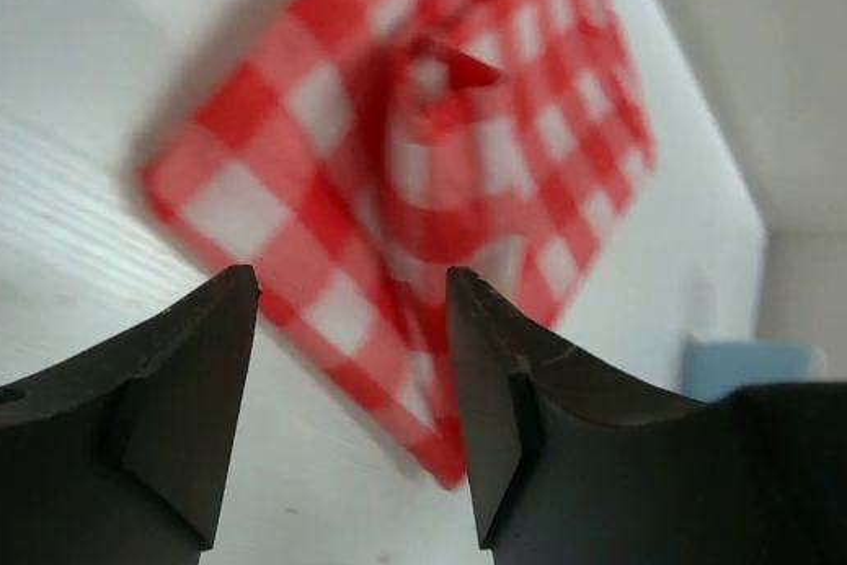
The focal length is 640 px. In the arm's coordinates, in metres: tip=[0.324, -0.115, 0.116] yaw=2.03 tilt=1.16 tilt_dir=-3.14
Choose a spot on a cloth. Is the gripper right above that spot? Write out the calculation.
Cloth: at (462, 136)
Going straight down, the gripper lands at: (148, 274)
Error right in the image ≈ 0.103 m
Error up in the image ≈ 0.055 m
Image right, in the arm's axes = (cos(yaw), sin(yaw)) = (cos(2.03), sin(2.03)) = (-0.443, 0.896)
Image up, in the arm's axes = (-sin(yaw), cos(yaw)) = (-0.896, -0.443)
Move = error right · image right + error up · image up = 0.103 · (-0.443, 0.896) + 0.055 · (-0.896, -0.443) = (-0.095, 0.068) m
Target = tip + move = (0.324, -0.115) + (-0.095, 0.068) = (0.229, -0.047) m
Distance to move = √((-0.095)² + 0.068²) = 0.117 m
Lined up (within 0.02 m)? 0.117 ≥ 0.02, so no
